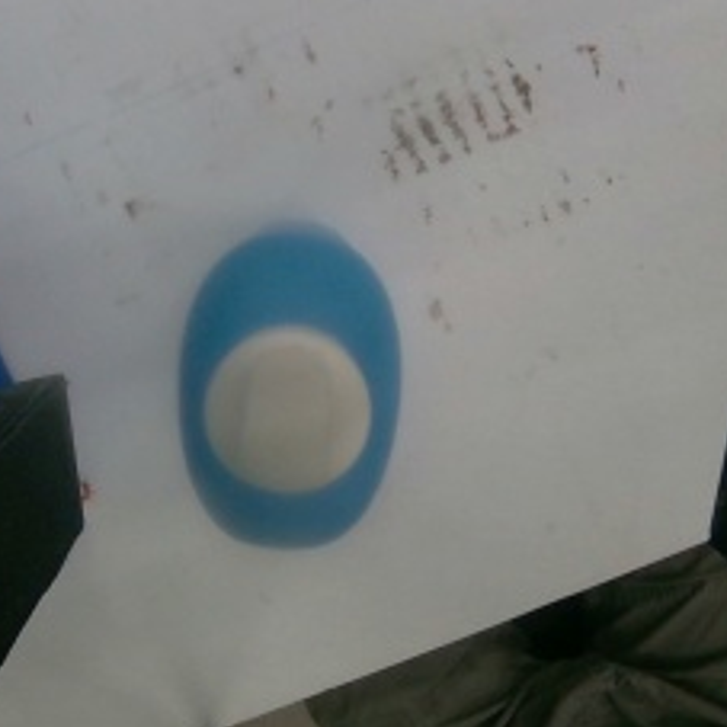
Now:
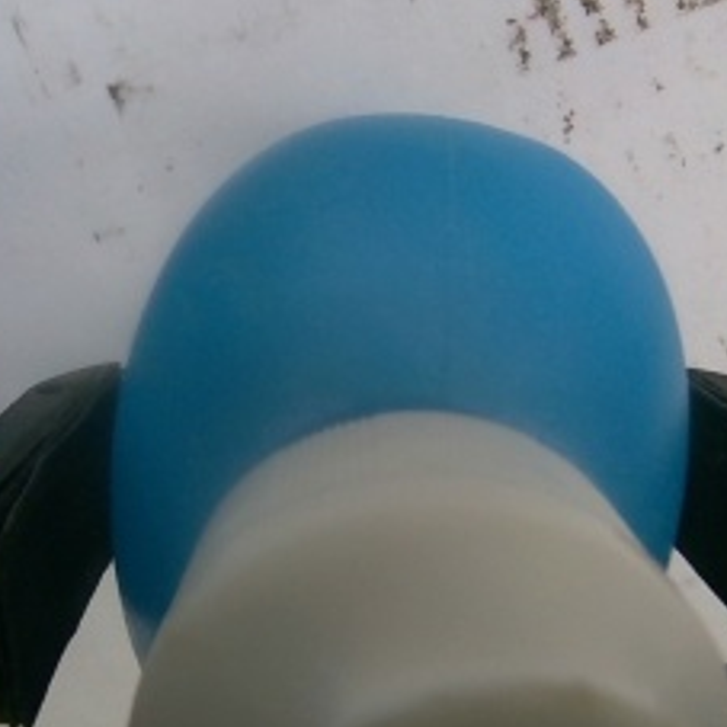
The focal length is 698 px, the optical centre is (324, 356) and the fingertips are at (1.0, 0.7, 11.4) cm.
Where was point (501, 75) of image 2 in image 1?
[381, 185]
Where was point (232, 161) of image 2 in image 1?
[210, 251]
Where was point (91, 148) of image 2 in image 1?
[113, 245]
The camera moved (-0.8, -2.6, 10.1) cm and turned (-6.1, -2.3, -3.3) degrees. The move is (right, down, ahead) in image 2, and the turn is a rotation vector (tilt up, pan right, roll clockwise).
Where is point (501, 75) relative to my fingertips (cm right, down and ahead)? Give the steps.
In image 1: (381, 185)
Lens distortion: small
Corrected for the turn = (381, 185) rotated by (6.1, 2.3, 3.3) degrees = (424, 107)
Disparity in x = 424 - 501 = -77 px
Pixels from centre = 424 - 324 = 100 px
Depth = (focal length × move right - pixels from centre × move ahead) / disparity = (698 × (-0.8) - 100 × 10.1) / (-77) = (-558.4 - 1010) / (-77) = -1568.4 / (-77) = 20.4 cm
Right of the camera = (x - centre x) × depth / focal length = (501 - 324) × 20.4 / 698 = 5.2 cm
Down from the camera = (y - centre y) × depth / focal length = (75 - 356) × 20.4 / 698 = -8.2 cm
From the fingertips = (right, down, depth) - fingertips = (5.2, -8.2, 20.4) - (1.0, 0.7, 11.4) = (4.2, -8.9, 9.0) cm
Would closing now pinch that exact spot? no
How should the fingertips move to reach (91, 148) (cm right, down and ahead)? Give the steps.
In image 1: (113, 245)
Lens distortion: small
Corrected for the turn = (113, 245) rotated by (6.1, 2.3, 3.3) degrees = (148, 157)
Disparity in x = 148 - 91 = 57 px
Pixels from centre = 148 - 324 = -176 px
Depth = (focal length × move right - pixels from centre × move ahead) / disparity = (698 × (-0.8) - (-176) × 10.1) / 57 = (-558.4 - (-1777.6)) / 57 = 1219.2 / 57 = 21.4 cm
Right of the camera = (x - centre x) × depth / focal length = (91 - 324) × 21.4 / 698 = -7.1 cm
Down from the camera = (y - centre y) × depth / focal length = (148 - 356) × 21.4 / 698 = -6.4 cm
From the fingertips = (right, down, depth) - fingertips = (-7.1, -6.4, 21.4) - (1.0, 0.7, 11.4) = (-8.1, -7.1, 10.0) cm
Would closing now pinch that exact spot? no
